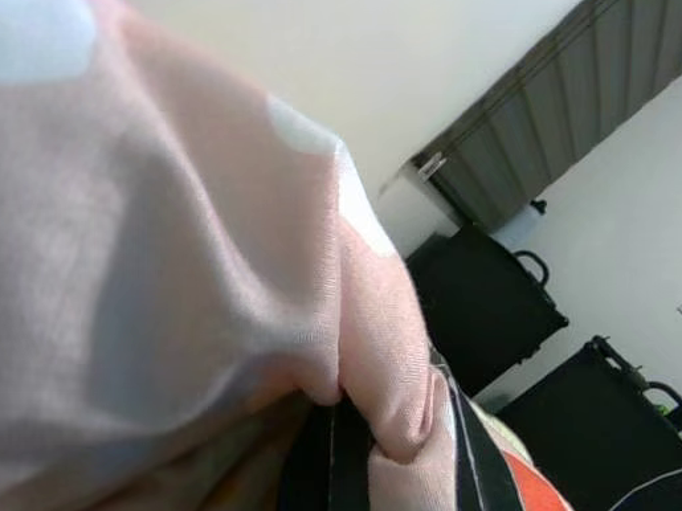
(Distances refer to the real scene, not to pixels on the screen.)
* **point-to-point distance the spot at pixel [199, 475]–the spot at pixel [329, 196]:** 5.1 centimetres
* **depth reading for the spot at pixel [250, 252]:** 7.2 centimetres
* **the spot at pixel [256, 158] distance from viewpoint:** 7.1 centimetres
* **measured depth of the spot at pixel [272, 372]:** 7.9 centimetres
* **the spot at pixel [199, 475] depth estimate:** 8.7 centimetres
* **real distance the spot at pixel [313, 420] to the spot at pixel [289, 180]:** 3.8 centimetres
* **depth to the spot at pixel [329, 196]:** 7.1 centimetres
